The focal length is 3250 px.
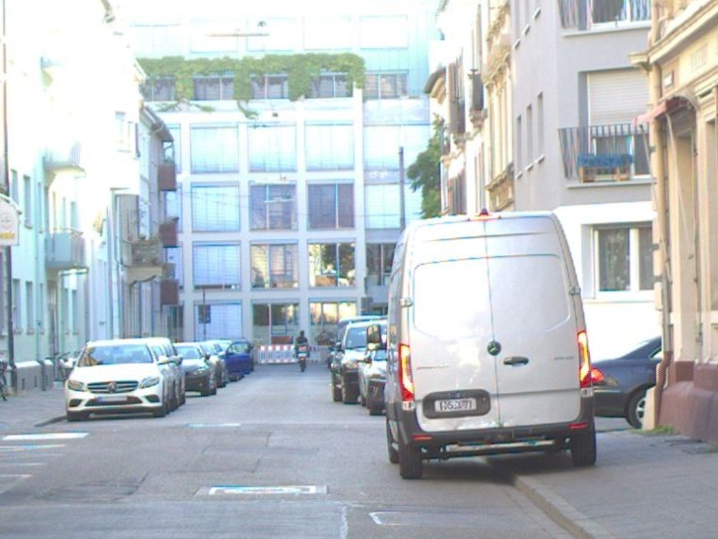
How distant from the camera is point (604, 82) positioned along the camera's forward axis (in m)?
56.0

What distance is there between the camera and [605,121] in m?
55.9

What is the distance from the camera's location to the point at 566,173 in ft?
203

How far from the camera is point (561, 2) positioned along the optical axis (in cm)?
6481

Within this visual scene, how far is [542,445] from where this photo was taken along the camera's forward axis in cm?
3234

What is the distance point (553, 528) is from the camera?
26930mm

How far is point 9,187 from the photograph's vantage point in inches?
2898

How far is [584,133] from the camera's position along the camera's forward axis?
57980mm
